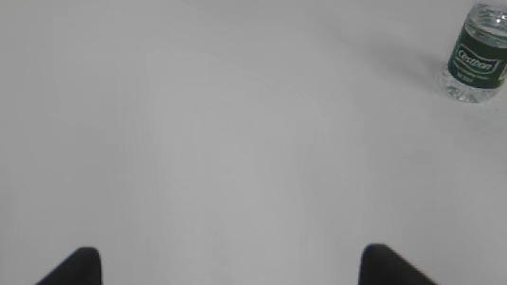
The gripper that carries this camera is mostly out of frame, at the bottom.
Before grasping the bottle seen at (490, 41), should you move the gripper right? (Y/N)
Y.

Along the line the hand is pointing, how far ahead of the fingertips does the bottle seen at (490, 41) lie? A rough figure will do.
34 centimetres.

